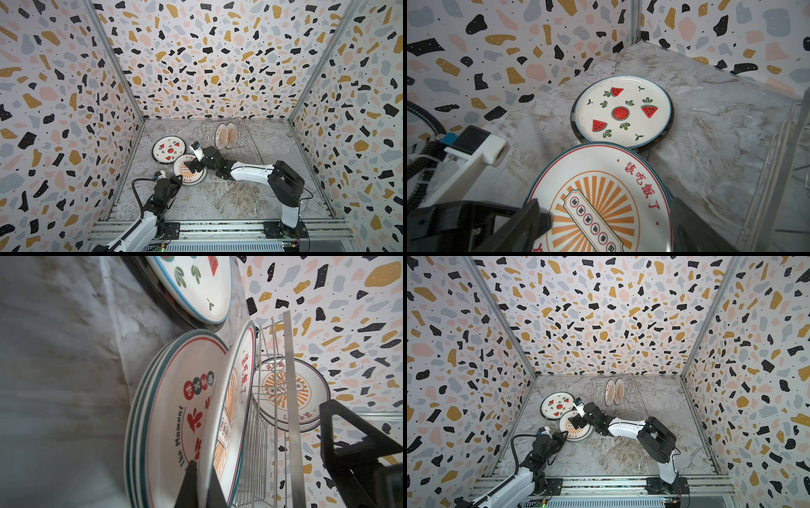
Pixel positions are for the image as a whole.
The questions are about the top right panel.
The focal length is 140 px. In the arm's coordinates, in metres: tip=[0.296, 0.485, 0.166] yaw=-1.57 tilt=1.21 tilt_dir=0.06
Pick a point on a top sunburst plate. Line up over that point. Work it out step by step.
Top sunburst plate: pixel (603, 174)
Where the gripper would land: (616, 229)
Gap right in the image ≈ -0.013 m
Gap up in the image ≈ 0.057 m
Image right, in the arm's axes = (cos(yaw), sin(yaw)) = (cos(-1.57), sin(-1.57)) = (0.001, -1.000)
Image up, in the arm's axes = (-sin(yaw), cos(yaw)) = (1.000, 0.001)
Move = gap right · image right + gap up · image up = -0.013 · (0.001, -1.000) + 0.057 · (1.000, 0.001) = (0.057, 0.013) m
New position = tip + move = (0.296, 0.485) + (0.057, 0.013) = (0.353, 0.498) m
Distance to move = √(0.057² + 0.013²) = 0.058 m
Lined up to begin with (within 0.02 m)? 0.058 ≥ 0.02, so no
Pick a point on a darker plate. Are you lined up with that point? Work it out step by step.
Darker plate: pixel (668, 128)
Where the gripper would land: (616, 229)
Gap right in the image ≈ 0.105 m
Gap up in the image ≈ 0.147 m
Image right, in the arm's axes = (cos(yaw), sin(yaw)) = (cos(-1.57), sin(-1.57)) = (0.001, -1.000)
Image up, in the arm's axes = (-sin(yaw), cos(yaw)) = (1.000, 0.001)
Move = gap right · image right + gap up · image up = 0.105 · (0.001, -1.000) + 0.147 · (1.000, 0.001) = (0.147, -0.105) m
New position = tip + move = (0.296, 0.485) + (0.147, -0.105) = (0.443, 0.380) m
Distance to move = √(0.147² + (-0.105)²) = 0.181 m
Lined up (within 0.02 m)? 0.181 ≥ 0.02, so no
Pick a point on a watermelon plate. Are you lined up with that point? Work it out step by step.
Watermelon plate: pixel (623, 111)
Where the gripper would land: (616, 229)
Gap right in the image ≈ 0.025 m
Gap up in the image ≈ 0.207 m
Image right, in the arm's axes = (cos(yaw), sin(yaw)) = (cos(-1.57), sin(-1.57)) = (0.001, -1.000)
Image up, in the arm's axes = (-sin(yaw), cos(yaw)) = (1.000, 0.001)
Move = gap right · image right + gap up · image up = 0.025 · (0.001, -1.000) + 0.207 · (1.000, 0.001) = (0.207, -0.025) m
New position = tip + move = (0.296, 0.485) + (0.207, -0.025) = (0.503, 0.460) m
Distance to move = √(0.207² + (-0.025)²) = 0.209 m
Lined up (within 0.02 m)? 0.209 ≥ 0.02, so no
